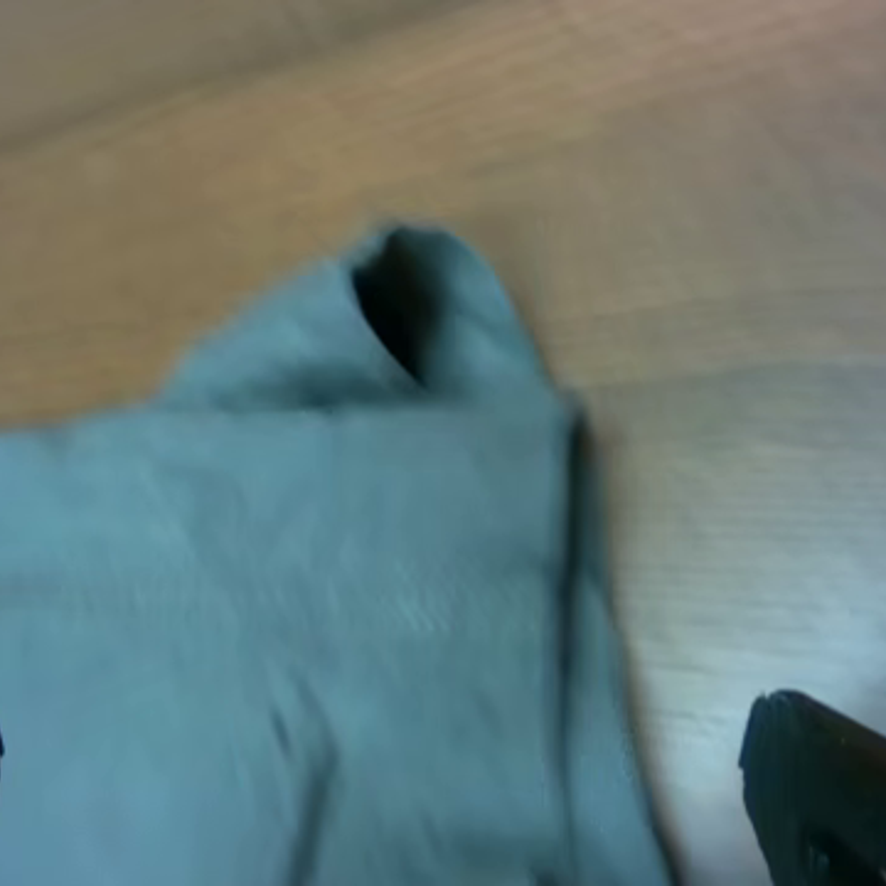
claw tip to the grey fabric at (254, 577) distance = 13 cm.
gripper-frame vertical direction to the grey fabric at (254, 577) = Down.
